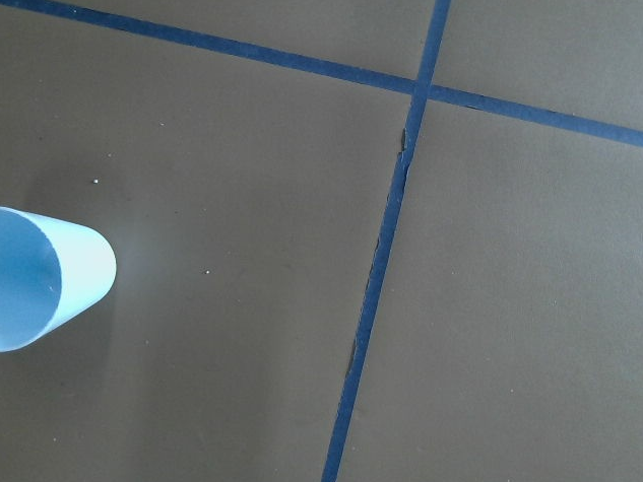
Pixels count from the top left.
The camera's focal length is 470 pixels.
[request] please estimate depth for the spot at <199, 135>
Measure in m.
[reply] 0.322
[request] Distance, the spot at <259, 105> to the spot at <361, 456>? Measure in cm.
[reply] 25.3
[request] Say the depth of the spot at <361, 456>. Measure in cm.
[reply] 32.8
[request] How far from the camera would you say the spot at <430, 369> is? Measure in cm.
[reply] 32.5
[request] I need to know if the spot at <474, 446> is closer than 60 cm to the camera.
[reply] Yes
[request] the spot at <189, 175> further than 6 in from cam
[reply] Yes
